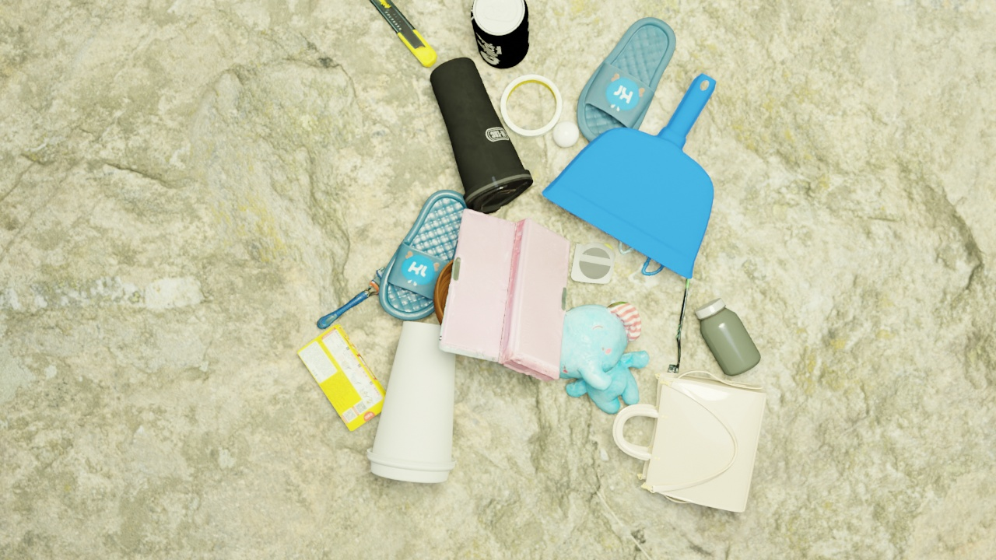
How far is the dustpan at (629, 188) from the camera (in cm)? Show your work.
Opposite edges: (690, 84), (690, 278)
Actual span across the line of sight ~ 27.6 cm
Span in pixels = 278 - 84 = 194 px
Focal length ~ 710 px
Depth = focal length * actual span / span in pixels = 710 * 27.6 / 194 = 101.0 cm
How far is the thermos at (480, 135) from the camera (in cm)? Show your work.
Opposite edges: (437, 66), (506, 204)
Actual span across the line of sight ~ 23.0 cm
Span in pixels = sqrt((506 - 437)**2 + (204 - 66)**2) = 154 px
Depth = focal length * actual span / span in pixels = 710 * 23.0 / 154 = 106.0 cm
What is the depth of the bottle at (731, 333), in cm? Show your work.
Opposite edges: (707, 303), (746, 371)
Actual span across the line of sight ~ 11.6 cm
Span in pixels = sqrt((746 - 707)**2 + (371 - 303)**2) = 78 px
Depth = focal length * actual span / span in pixels = 710 * 11.6 / 78 = 105.6 cm
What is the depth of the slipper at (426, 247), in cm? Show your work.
Opposite edges: (443, 190), (397, 318)
Actual span across the line of sight ~ 20.6 cm
Span in pixels = sqrt((443 - 397)**2 + (318 - 190)**2) = 136 px
Depth = focal length * actual span / span in pixels = 710 * 20.6 / 136 = 107.5 cm
